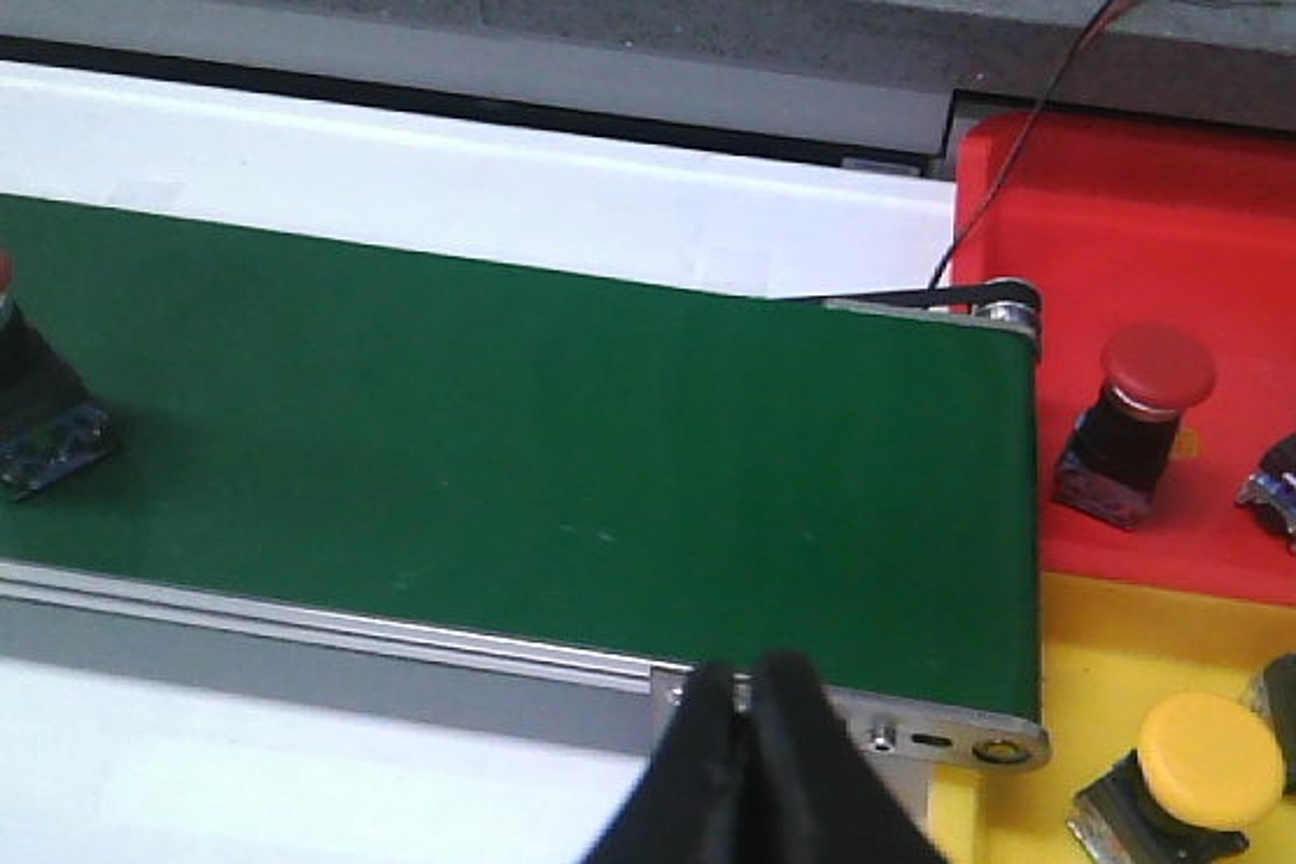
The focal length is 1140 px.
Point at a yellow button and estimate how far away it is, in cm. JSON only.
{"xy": [1208, 755], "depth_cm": 30.1}
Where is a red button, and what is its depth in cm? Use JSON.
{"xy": [1157, 364], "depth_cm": 38.7}
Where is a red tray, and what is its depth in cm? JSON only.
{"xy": [1287, 252], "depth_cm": 53.6}
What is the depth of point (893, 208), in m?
0.55
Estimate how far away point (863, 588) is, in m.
0.34
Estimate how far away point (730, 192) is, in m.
0.56
